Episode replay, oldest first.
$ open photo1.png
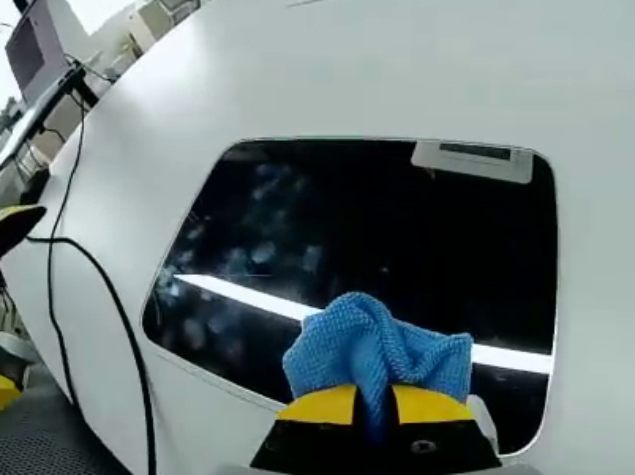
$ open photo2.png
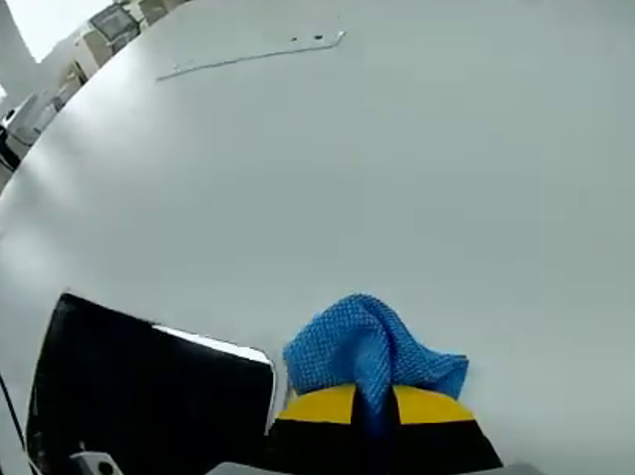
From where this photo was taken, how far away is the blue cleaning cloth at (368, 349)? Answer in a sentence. The blue cleaning cloth at (368, 349) has a depth from the camera of 0.110 m.
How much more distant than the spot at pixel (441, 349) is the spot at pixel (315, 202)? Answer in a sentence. With the spot at pixel (441, 349) set to zero depth, the spot at pixel (315, 202) sits at 0.067 m.
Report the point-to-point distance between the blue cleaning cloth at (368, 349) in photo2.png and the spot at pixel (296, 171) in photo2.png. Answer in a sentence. The straight-line distance between the blue cleaning cloth at (368, 349) in photo2.png and the spot at pixel (296, 171) in photo2.png is 0.146 m.
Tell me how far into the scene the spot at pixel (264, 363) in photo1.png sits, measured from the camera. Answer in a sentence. The camera sees the spot at pixel (264, 363) in photo1.png at a depth of 0.149 m.
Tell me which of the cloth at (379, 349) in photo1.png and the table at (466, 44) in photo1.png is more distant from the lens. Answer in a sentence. Between the cloth at (379, 349) in photo1.png and the table at (466, 44) in photo1.png, the object deeper in the scene is the table.
